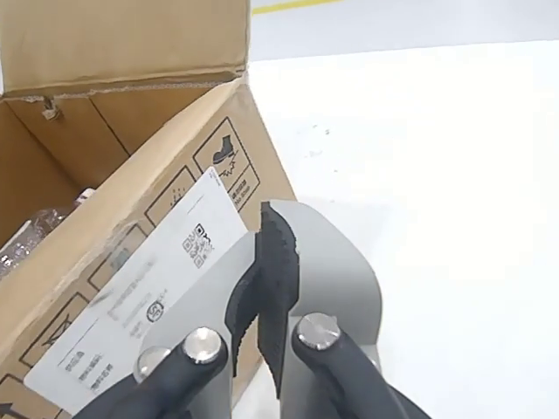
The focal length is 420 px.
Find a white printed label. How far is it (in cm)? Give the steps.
Location: (96, 352)
Opposite edges: (53, 402), (230, 200)
Size in the image = √((230 − 53)² + (402 − 200)²) = 269 px
True size ≈ 11.6 cm
Depth = focal length × true size / size in the image = 420 × 11.6 / 269 = 18.1 cm
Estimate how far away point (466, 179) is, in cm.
33.0
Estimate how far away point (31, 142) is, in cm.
41.2
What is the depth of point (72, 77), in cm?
30.9
